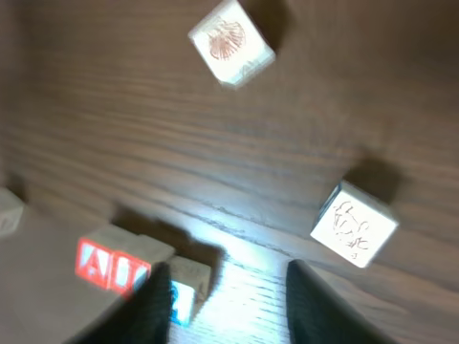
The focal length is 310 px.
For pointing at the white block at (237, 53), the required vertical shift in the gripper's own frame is up.
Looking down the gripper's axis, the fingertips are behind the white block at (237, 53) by 97 millimeters.
